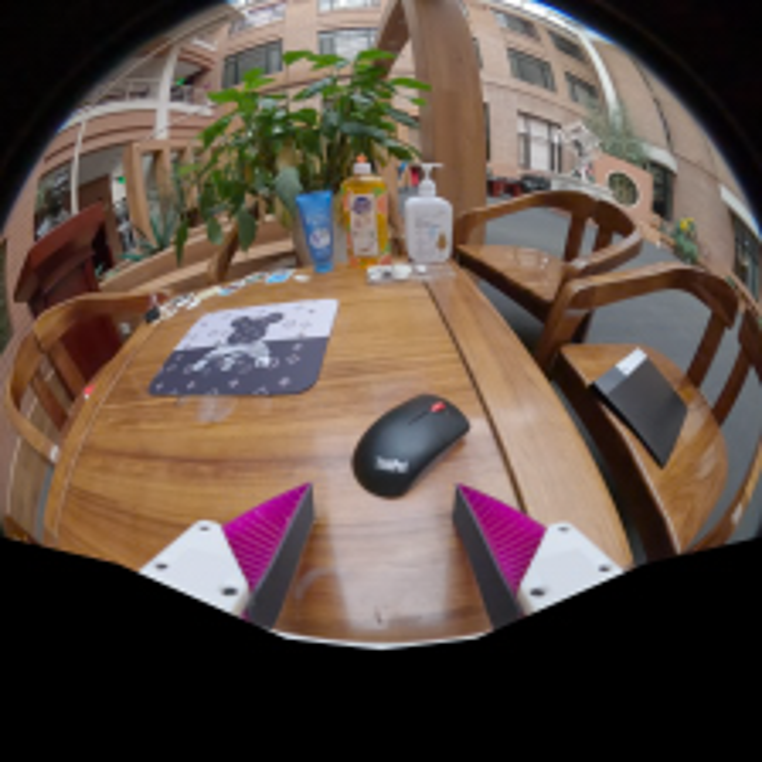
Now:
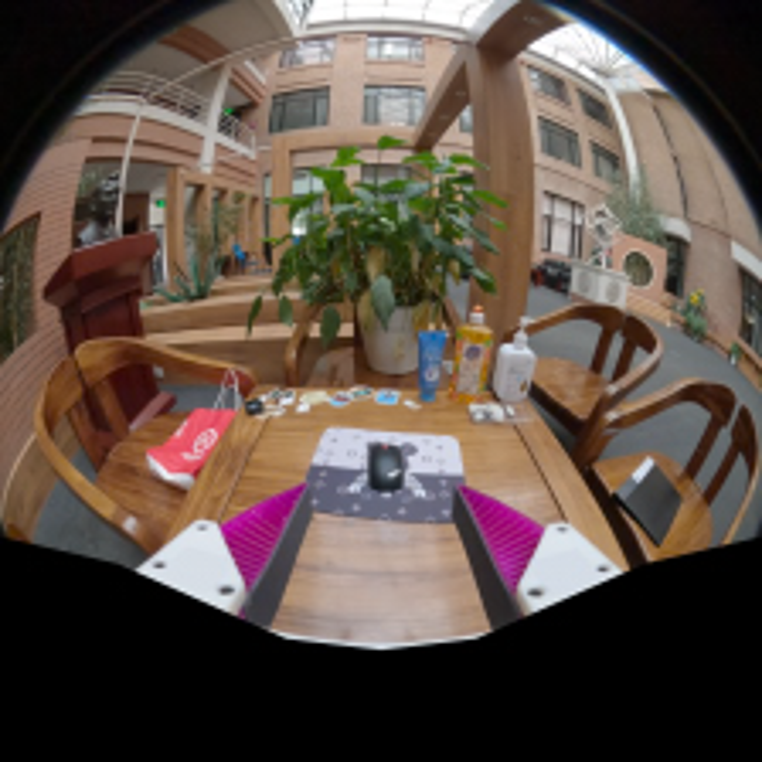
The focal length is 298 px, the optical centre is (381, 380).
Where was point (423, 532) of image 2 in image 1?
[249, 407]
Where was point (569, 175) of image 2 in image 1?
[542, 97]
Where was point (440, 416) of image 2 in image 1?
[329, 283]
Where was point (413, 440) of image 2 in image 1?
[284, 309]
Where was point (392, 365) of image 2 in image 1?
hidden
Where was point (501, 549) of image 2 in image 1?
on the gripper
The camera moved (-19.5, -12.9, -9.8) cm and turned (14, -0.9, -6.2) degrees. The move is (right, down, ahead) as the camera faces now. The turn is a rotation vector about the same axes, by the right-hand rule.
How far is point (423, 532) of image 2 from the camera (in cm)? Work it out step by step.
Match in image 1: (249, 407)
Lens distortion: too large to triangulate
Depth ~ 36.9 cm
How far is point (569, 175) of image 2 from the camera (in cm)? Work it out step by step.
Match in image 1: (542, 97)
Lens distortion: too large to triangulate
Depth ~ 514.1 cm
